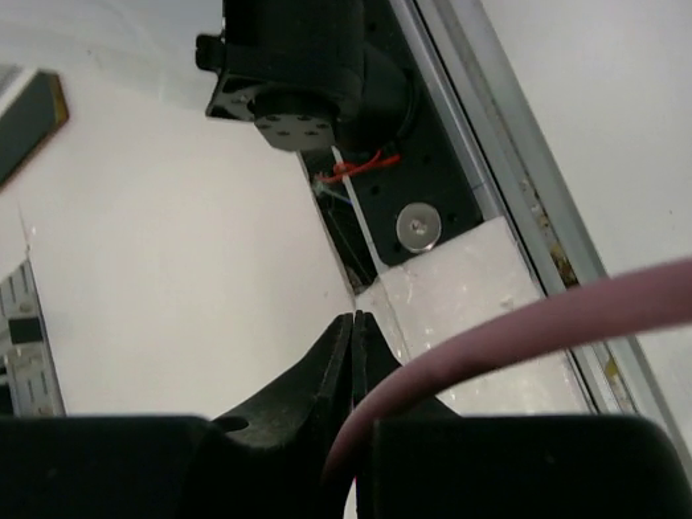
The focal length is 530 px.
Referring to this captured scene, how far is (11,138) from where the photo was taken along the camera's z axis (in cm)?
61.1

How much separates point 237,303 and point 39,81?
0.371 m

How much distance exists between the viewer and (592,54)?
0.267 meters

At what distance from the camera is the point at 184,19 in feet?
0.643

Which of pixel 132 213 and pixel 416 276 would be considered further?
pixel 132 213

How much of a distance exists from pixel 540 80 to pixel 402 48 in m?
0.090

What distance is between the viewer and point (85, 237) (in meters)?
0.544

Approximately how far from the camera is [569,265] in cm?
27.3

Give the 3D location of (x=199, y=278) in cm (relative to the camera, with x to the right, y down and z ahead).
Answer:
(-12.3, 1.6, 44.6)

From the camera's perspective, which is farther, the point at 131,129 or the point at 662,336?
the point at 131,129

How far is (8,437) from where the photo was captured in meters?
0.034

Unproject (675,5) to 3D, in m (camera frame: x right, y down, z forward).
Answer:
(0.162, -0.124, 0.245)

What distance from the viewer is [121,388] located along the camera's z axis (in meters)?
0.505

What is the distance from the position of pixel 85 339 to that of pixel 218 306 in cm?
19.9

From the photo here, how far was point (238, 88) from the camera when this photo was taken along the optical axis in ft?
0.696

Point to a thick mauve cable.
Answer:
(582, 318)

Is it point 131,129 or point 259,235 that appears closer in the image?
point 259,235

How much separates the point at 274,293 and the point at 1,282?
0.431 meters
